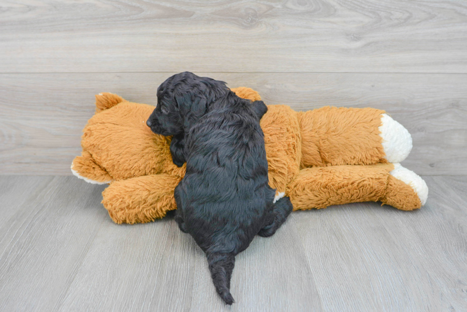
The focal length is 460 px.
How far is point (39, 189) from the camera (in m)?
0.749
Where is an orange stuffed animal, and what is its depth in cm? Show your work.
Pixel: (290, 151)
Opposite edges: (76, 158), (402, 158)
Size in the image = 402 - 76 = 326 px
Physical size ≈ 47.0 cm
Distance from the camera = focal length · physical size / size in the image = 460 · 47.0 / 326 = 66.3 cm
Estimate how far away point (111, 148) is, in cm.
65.2
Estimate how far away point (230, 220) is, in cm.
55.0
